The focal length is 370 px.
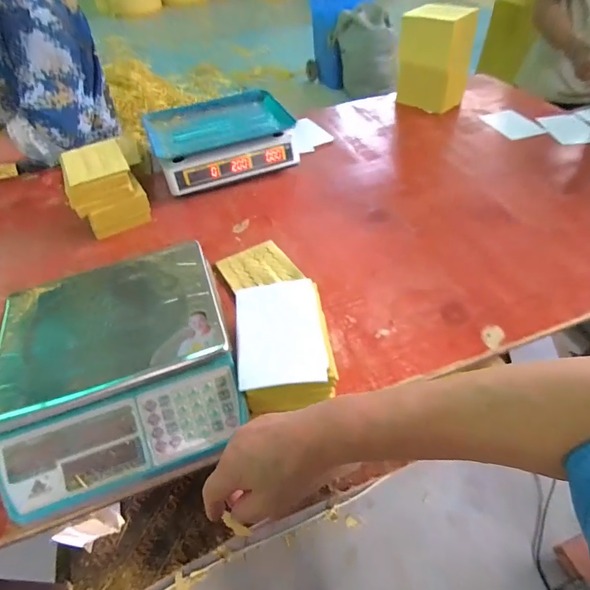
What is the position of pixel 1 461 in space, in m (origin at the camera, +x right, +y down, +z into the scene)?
(-0.341, 0.194, 0.425)

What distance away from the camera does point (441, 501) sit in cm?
116.4

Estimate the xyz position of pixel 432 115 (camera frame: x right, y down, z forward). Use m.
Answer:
(0.390, -0.509, 1.039)

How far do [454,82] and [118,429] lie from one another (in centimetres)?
113.2

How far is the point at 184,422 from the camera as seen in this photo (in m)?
0.461

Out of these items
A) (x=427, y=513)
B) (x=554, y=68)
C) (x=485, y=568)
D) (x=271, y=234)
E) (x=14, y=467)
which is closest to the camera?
(x=14, y=467)

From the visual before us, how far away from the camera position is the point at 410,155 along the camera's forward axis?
92.2 centimetres

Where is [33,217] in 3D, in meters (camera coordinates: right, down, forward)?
(-0.652, -0.192, 0.911)

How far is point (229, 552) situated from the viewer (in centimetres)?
111.7

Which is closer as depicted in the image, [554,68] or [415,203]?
[415,203]

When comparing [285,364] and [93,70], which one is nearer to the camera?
[285,364]

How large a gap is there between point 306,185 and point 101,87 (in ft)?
2.082

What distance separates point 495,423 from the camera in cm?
22.8

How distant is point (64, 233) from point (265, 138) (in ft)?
1.818

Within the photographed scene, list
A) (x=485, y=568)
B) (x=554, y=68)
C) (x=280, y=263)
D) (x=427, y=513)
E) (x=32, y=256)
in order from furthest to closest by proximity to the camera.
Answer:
(x=554, y=68) → (x=427, y=513) → (x=485, y=568) → (x=32, y=256) → (x=280, y=263)

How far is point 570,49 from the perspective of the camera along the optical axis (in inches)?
47.23

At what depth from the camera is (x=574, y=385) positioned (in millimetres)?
209

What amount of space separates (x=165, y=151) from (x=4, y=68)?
0.414 metres

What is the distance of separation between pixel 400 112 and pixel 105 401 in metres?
1.070

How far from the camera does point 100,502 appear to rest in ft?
1.464

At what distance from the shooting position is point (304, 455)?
0.272 meters

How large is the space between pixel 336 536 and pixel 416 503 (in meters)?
0.279

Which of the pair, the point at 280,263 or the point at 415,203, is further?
the point at 415,203
